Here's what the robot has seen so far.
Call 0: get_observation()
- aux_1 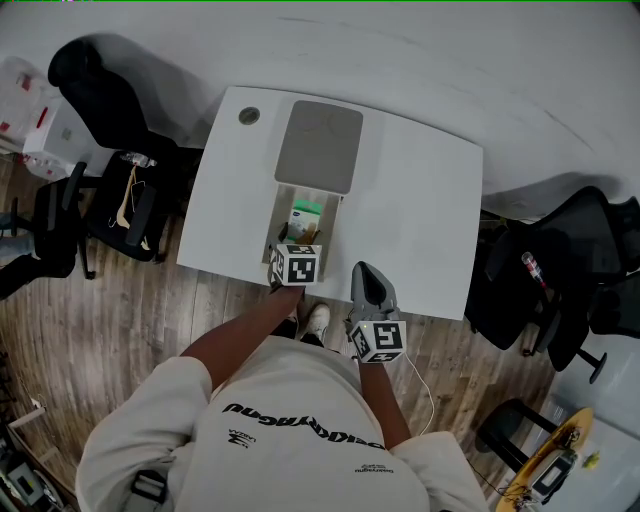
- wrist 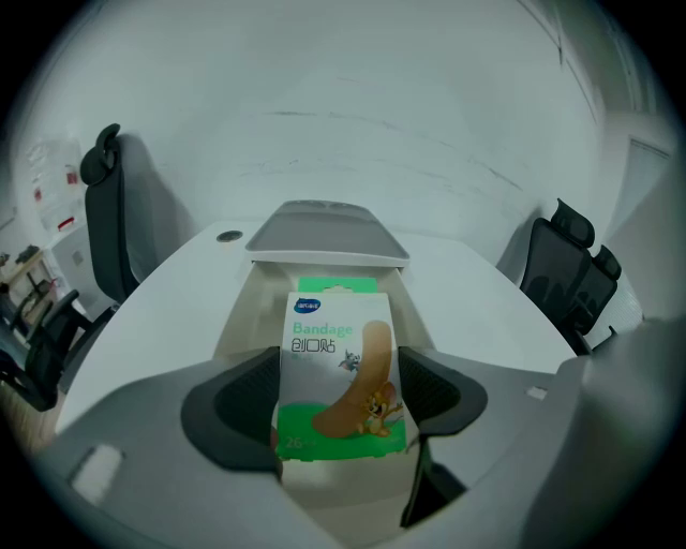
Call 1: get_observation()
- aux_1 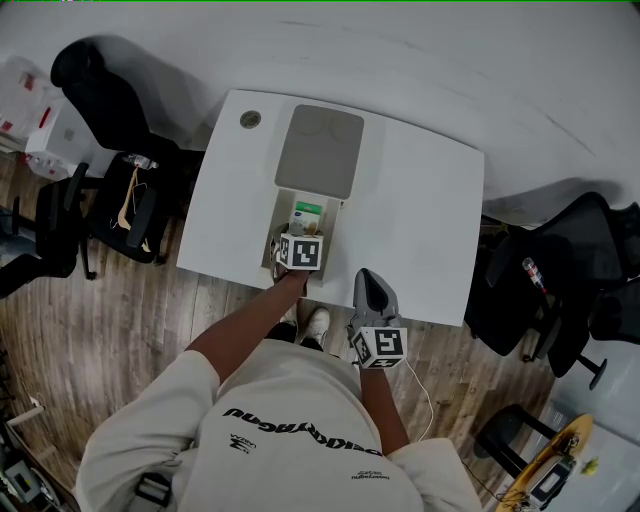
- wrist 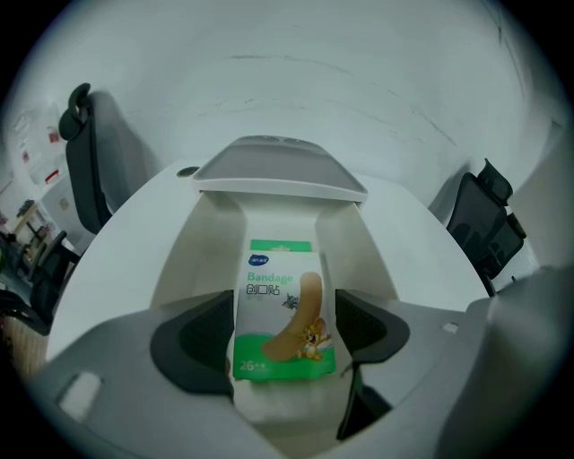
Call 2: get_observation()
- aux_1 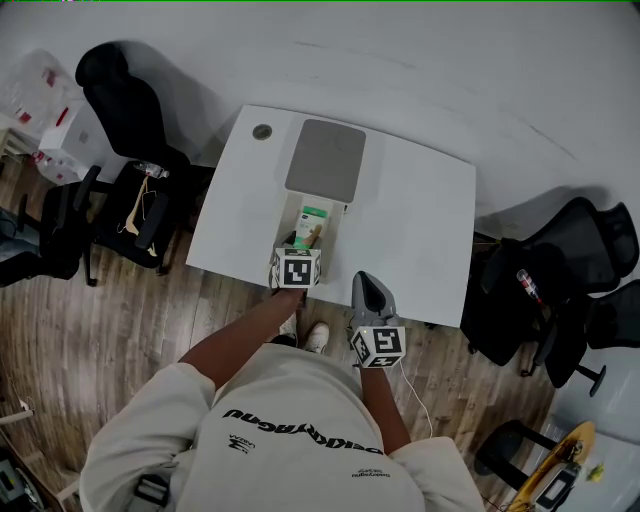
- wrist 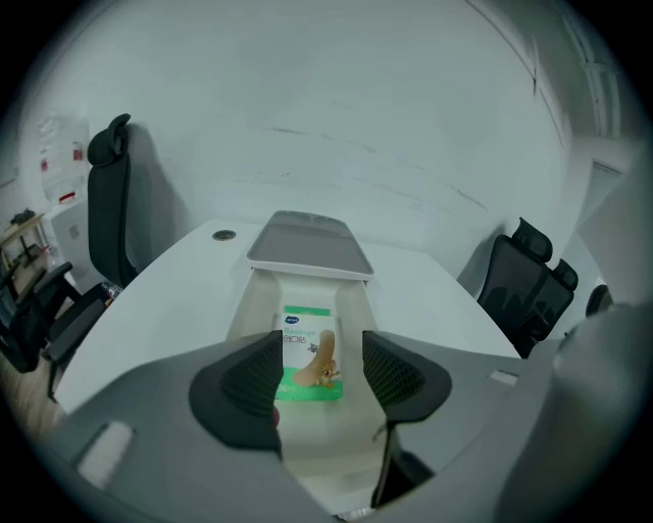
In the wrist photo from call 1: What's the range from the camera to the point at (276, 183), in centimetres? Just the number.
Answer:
12.7
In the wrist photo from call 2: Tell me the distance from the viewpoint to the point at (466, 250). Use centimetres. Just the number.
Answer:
68.1
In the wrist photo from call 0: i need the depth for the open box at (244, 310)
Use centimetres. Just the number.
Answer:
13.6
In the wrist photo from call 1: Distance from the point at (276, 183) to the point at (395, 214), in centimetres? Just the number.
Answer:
32.7
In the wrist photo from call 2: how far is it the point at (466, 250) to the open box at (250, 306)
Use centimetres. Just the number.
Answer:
101.1
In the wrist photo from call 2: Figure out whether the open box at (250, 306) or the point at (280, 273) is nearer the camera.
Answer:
open box at (250, 306)
